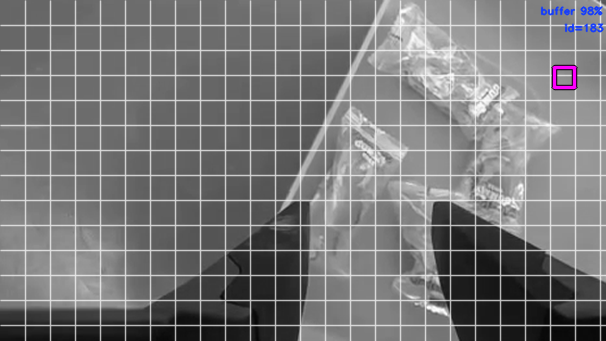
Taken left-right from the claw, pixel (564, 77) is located 10.8 centimetres to the right.
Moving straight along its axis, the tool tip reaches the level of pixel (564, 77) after 12.9 centimetres.
